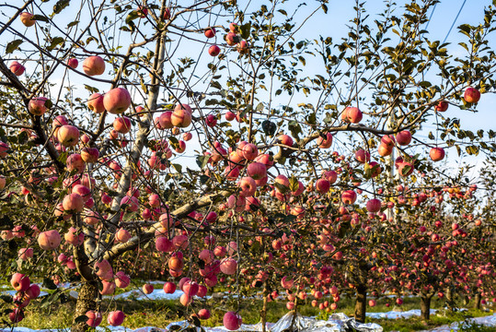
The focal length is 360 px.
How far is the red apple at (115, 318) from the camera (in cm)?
247.5
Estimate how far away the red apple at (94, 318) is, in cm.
256.8
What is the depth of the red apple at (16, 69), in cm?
253.3
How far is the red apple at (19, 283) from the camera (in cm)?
232.0
